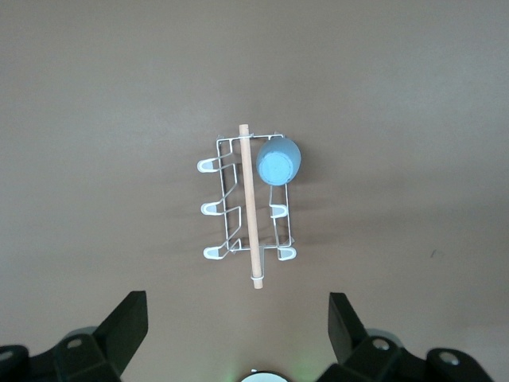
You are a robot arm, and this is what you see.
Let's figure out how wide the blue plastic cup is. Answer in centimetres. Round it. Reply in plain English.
6 cm, roughly.
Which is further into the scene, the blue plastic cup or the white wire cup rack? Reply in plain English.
The white wire cup rack, it's more distant.
